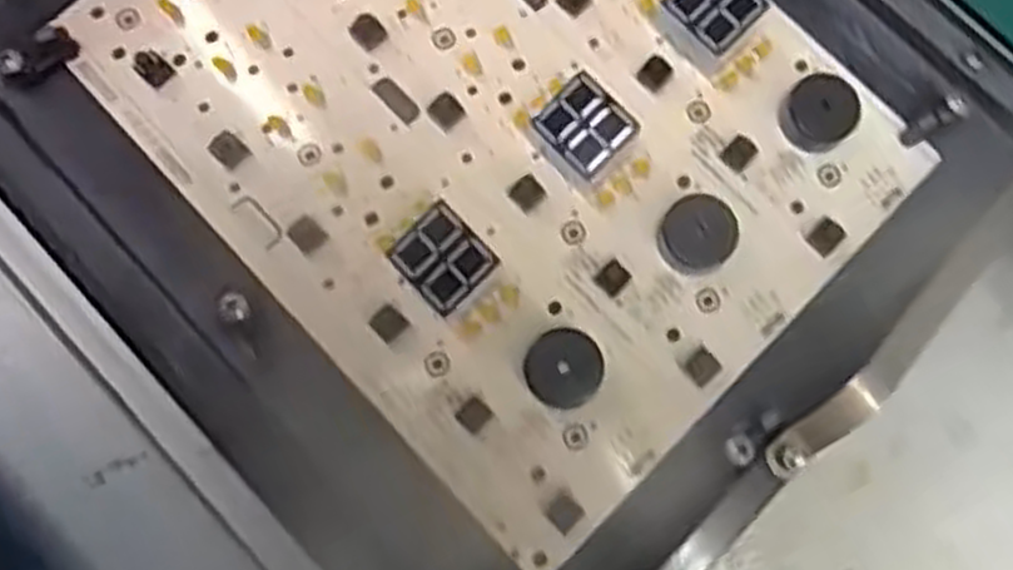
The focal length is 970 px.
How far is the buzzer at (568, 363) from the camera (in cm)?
26.4
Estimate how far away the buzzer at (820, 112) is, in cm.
28.8
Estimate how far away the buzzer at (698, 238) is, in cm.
27.5
